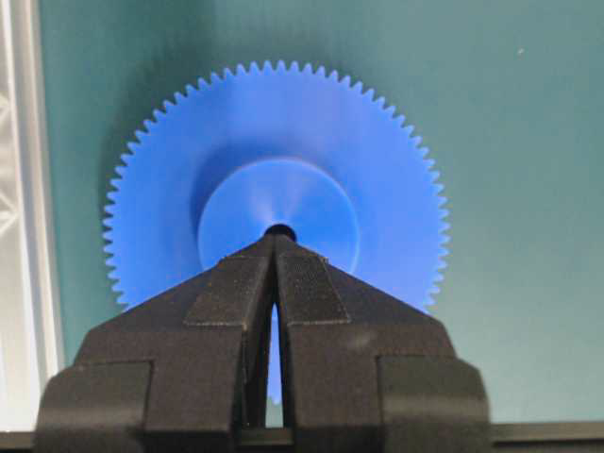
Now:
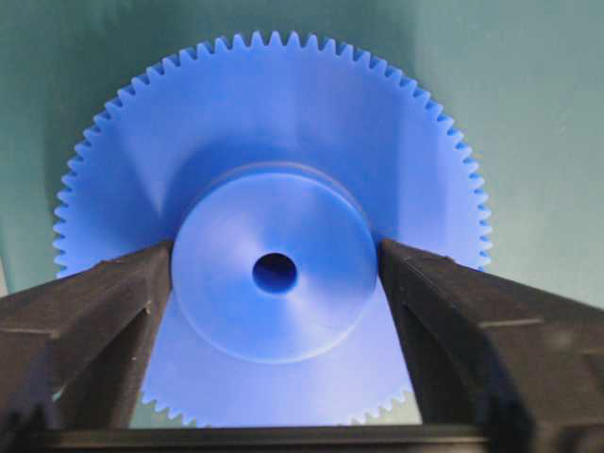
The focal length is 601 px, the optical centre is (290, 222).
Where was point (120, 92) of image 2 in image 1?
[165, 101]
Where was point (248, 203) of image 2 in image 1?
[260, 179]
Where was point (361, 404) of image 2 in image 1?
hidden
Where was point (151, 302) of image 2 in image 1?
moved
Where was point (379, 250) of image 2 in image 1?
moved
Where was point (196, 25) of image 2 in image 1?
[221, 62]
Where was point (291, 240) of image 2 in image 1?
[292, 209]
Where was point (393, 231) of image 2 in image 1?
[371, 211]
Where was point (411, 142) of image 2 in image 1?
[383, 141]
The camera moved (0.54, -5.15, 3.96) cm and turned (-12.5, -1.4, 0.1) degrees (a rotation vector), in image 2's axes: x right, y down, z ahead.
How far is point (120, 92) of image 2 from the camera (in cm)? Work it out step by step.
Same point in image 1: (165, 101)
Lens distortion: small
Corrected for the turn = (165, 101) rotated by (12.5, 1.4, -0.1) degrees = (172, -43)
Parallax in y = -43 - 92 = -135 px
Pixels from centre = -43 - 222 = -265 px
Depth = (focal length · move down - pixels from centre · move ahead) / parallax = (601 · (-5.15) - (-265) · 3.96) / (-135) = (-3095.15 - (-1049.4)) / (-135) = -2045.75 / (-135) = 15.2 cm
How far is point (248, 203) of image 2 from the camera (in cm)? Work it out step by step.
Same point in image 1: (260, 179)
Lens distortion: small
Corrected for the turn = (260, 179) rotated by (12.5, 1.4, -0.1) degrees = (274, 43)
Parallax in y = 43 - 203 = -160 px
Pixels from centre = 43 - 222 = -179 px
Depth = (focal length · move down - pixels from centre · move ahead) / parallax = (601 · (-5.15) - (-179) · 3.96) / (-160) = (-3095.15 - (-708.84)) / (-160) = -2386.31 / (-160) = 14.9 cm
